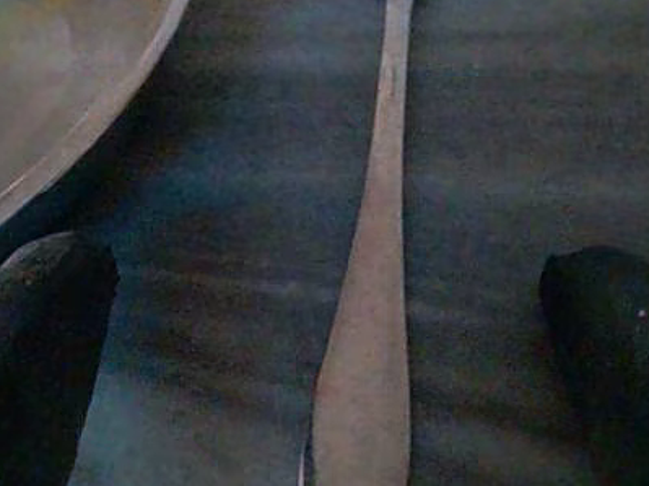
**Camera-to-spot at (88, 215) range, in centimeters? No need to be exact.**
12 cm

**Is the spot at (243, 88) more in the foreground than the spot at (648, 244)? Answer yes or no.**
no

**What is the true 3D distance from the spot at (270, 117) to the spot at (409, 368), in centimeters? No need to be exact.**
5 cm

